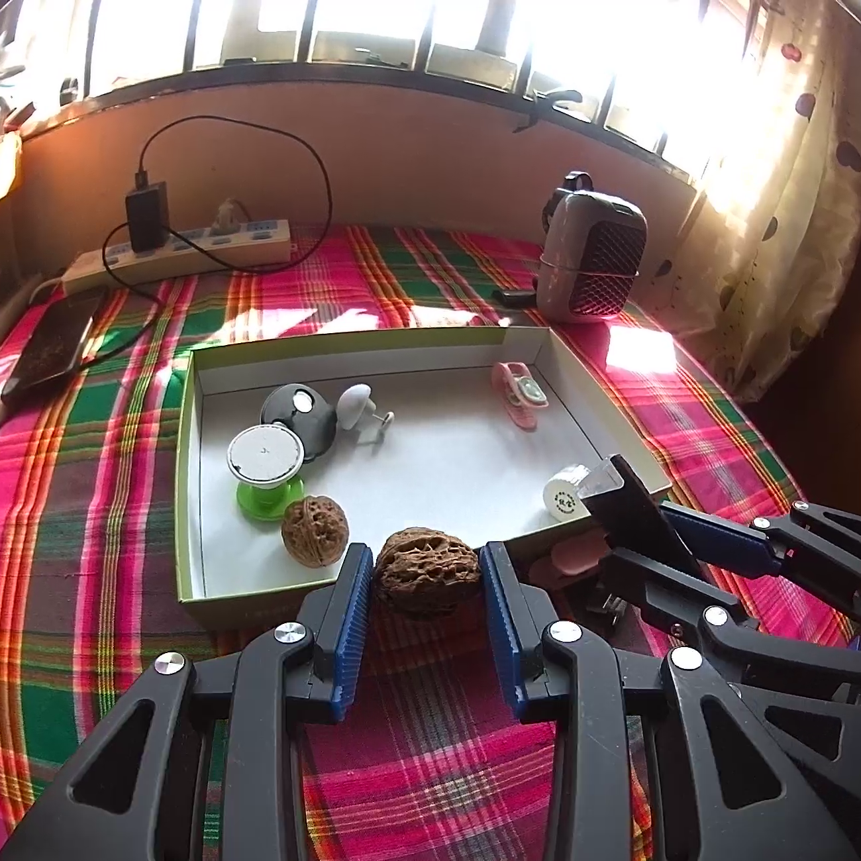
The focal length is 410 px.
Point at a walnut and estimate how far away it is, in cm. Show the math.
Location: (312, 524)
Endpoints: (304, 496), (325, 565)
Size in the image = √((325 - 304)² + (565 - 496)²) = 72 px
Actual size ≈ 2.9 cm
Depth = focal length · actual size / size in the image = 410 · 2.9 / 72 = 16.5 cm
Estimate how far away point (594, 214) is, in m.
0.283
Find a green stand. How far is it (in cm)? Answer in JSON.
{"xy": [257, 503], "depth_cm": 17.7}
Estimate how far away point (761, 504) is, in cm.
25.7
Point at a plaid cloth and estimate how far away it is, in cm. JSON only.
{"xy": [87, 524], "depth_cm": 15.3}
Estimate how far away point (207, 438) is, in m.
0.202
